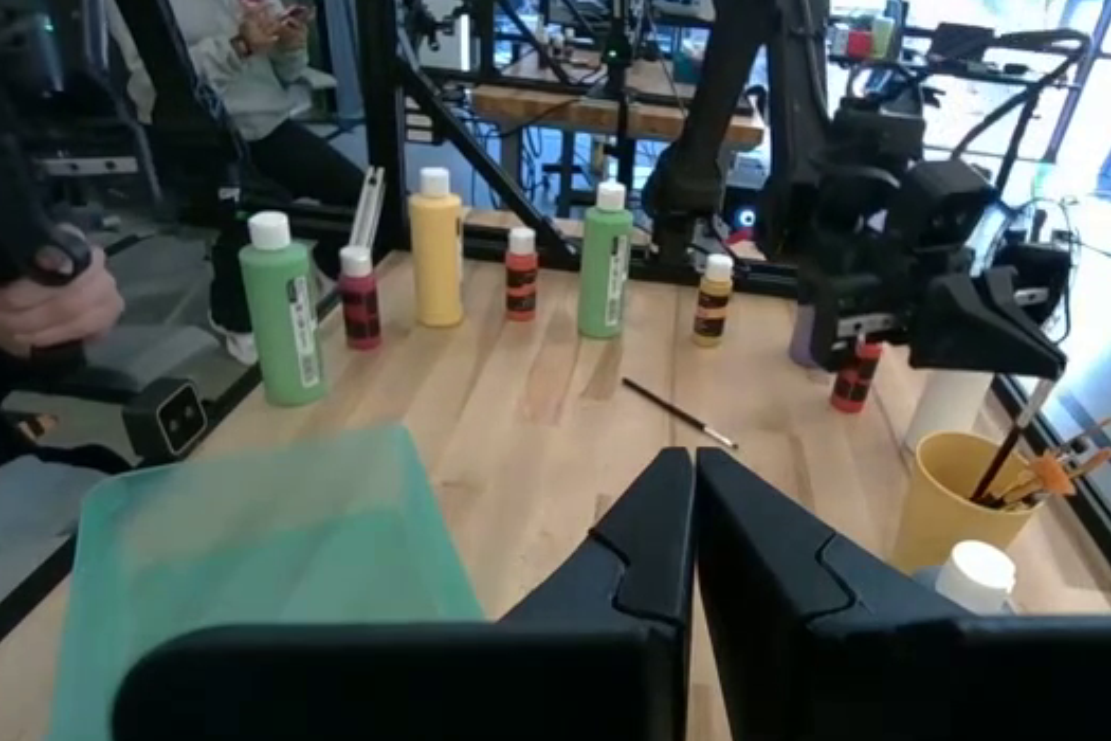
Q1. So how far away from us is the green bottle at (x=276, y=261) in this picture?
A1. 53.3 cm

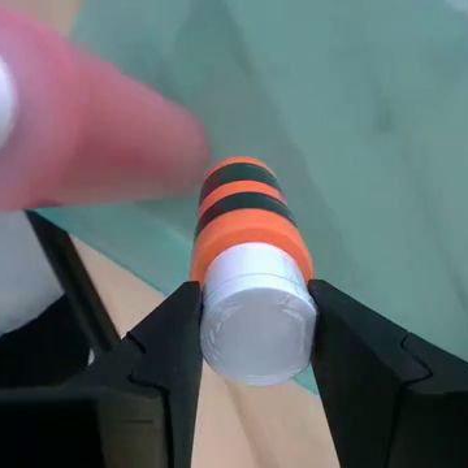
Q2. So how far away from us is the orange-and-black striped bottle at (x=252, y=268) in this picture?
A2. 9.4 cm

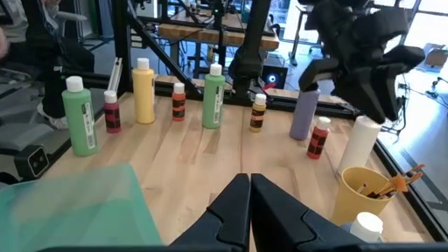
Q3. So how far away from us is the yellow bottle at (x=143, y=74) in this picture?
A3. 66.5 cm

